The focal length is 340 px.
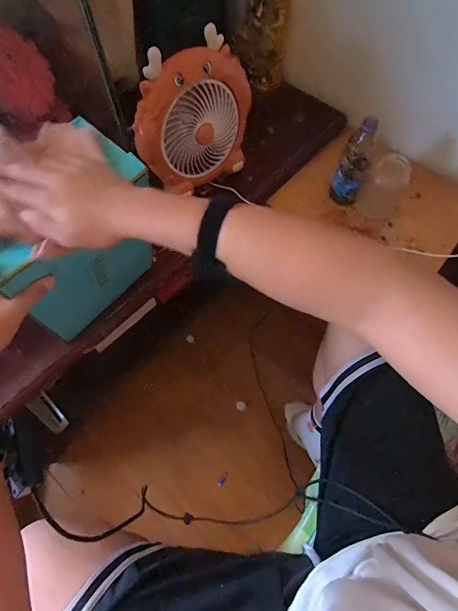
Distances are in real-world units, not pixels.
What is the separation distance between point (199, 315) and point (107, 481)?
55.9 cm

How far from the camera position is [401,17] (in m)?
0.661

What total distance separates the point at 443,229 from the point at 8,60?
3.168ft

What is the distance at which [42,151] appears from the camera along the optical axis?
1.301 feet

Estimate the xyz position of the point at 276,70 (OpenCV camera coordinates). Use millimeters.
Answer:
(123, -605, 879)

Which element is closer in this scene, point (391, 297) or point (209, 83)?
point (391, 297)

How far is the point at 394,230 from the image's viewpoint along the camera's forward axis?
782 mm

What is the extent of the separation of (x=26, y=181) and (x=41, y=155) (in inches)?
1.75

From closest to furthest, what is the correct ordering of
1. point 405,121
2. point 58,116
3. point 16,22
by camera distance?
1. point 16,22
2. point 58,116
3. point 405,121

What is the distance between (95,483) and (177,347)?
45.6 centimetres

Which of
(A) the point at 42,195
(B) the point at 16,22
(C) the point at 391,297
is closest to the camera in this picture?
(C) the point at 391,297

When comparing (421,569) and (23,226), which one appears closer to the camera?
(421,569)

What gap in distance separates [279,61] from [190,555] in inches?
42.01

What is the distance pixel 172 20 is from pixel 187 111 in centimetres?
48.8

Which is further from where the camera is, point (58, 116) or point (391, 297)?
point (58, 116)

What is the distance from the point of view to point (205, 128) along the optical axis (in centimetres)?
65.4

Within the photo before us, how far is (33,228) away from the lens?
35.9 cm

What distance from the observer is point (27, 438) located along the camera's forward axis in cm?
96.2

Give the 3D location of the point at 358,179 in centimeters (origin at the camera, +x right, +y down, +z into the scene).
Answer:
(27.8, -27.1, 73.4)

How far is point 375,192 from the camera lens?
74.1 cm

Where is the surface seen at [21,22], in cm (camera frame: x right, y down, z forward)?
(-37.5, -51.1, 61.6)

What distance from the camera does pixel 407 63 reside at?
27.69 inches

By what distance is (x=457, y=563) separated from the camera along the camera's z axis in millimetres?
337
